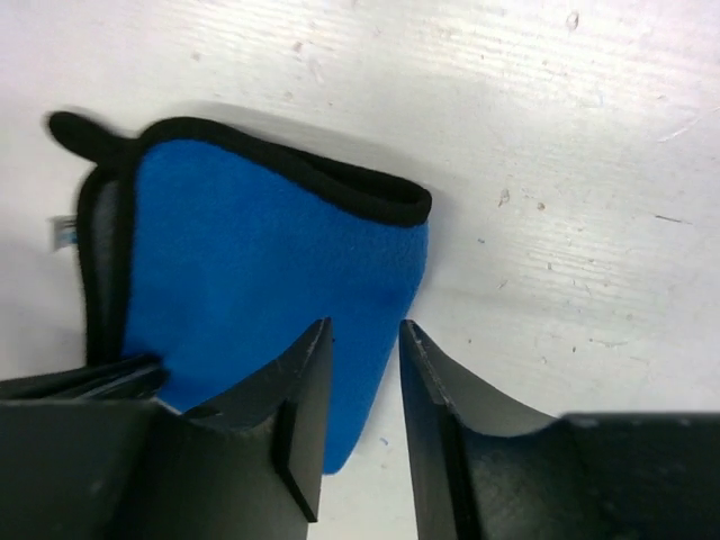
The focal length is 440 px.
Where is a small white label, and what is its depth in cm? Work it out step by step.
Position in the image: (63, 224)
Opposite edges: (62, 217), (64, 247)
Apparent size = sqrt((64 - 62)^2 + (247 - 217)^2) = 30 px
Actual size ≈ 1.6 cm
Depth = focal length * actual size / apparent size = 440 * 1.6 / 30 = 23.5 cm
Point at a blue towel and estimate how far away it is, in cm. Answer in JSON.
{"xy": [253, 239], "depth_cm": 19.4}
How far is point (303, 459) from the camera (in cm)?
8.3
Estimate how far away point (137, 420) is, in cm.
3.3
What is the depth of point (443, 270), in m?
0.197
